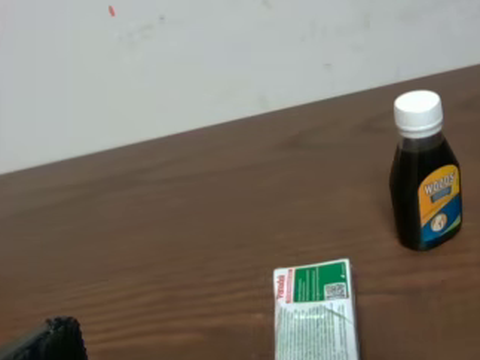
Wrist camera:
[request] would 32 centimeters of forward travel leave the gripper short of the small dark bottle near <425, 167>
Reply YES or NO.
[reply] NO
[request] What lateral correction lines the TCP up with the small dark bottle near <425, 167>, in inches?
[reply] right: 3 inches
